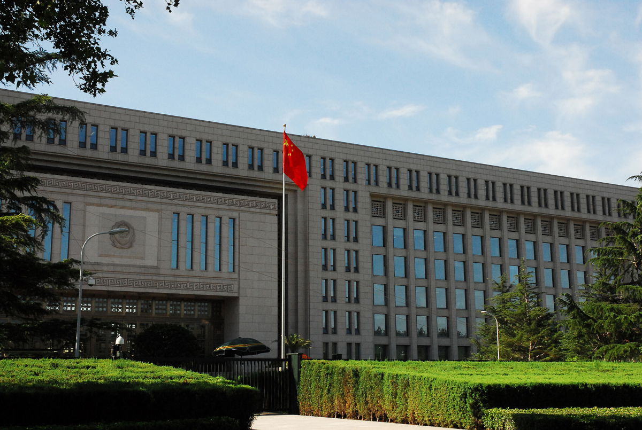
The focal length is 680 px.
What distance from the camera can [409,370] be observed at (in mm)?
17953

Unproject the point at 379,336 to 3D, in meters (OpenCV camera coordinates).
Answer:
(4.98, 10.41, 58.34)

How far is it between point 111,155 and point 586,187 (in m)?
46.8

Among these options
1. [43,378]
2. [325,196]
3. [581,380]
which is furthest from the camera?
[325,196]

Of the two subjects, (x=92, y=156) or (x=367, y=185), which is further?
(x=367, y=185)

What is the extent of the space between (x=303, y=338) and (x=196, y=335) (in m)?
8.40

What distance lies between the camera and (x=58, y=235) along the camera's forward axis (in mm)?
46000

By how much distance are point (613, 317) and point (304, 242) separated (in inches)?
1153

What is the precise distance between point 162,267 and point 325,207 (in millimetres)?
15059

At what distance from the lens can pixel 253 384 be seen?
69.1ft

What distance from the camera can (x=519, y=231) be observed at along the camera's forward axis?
216 ft

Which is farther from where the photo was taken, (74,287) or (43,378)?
(74,287)

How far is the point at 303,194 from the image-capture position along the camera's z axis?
5659 cm

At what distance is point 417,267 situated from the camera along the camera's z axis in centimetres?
6109

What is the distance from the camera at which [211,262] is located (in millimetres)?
50750

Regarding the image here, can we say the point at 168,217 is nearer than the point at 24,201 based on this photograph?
No

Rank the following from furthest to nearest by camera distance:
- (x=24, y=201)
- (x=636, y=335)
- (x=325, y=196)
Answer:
(x=325, y=196)
(x=636, y=335)
(x=24, y=201)

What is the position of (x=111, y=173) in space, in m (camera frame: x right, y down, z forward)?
(-15.65, -3.11, 50.72)

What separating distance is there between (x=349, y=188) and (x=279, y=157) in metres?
6.92

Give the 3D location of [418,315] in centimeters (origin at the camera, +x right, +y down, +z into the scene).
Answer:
(858, 889, 6012)

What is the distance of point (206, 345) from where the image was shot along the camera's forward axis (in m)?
52.3

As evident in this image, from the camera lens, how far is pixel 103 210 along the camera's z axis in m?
48.0

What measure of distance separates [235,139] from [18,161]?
106 feet
